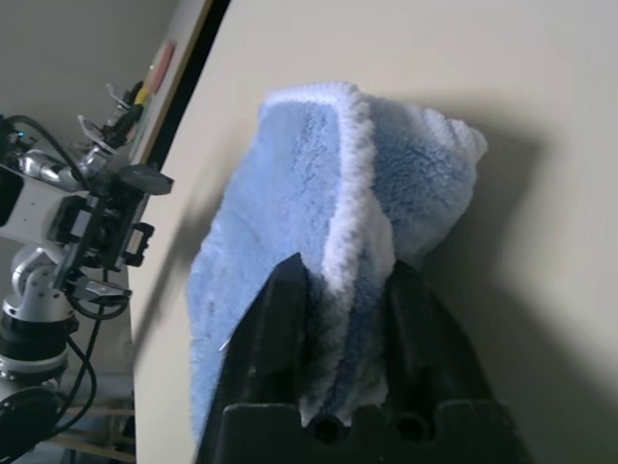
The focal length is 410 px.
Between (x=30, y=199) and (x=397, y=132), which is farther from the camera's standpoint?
(x=30, y=199)

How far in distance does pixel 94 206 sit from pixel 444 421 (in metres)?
0.323

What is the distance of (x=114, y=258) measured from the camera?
0.337 m

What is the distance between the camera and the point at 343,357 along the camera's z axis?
101 millimetres

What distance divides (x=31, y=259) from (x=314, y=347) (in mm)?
371

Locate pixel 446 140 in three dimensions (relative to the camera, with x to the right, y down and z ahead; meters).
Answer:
(0.039, -0.026, 0.116)

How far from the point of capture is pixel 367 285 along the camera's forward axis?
0.103 meters

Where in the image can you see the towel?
[282, 211]

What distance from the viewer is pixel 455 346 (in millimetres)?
82

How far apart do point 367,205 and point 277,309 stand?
0.035 m

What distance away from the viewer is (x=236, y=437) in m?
0.059

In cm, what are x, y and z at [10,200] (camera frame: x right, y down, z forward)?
(-22.5, -2.4, 29.8)

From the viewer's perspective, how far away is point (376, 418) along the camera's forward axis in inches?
2.57

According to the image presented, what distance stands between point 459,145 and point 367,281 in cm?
4.7

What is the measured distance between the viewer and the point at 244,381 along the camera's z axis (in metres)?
0.074

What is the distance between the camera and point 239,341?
86 mm

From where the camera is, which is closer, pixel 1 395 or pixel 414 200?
pixel 414 200
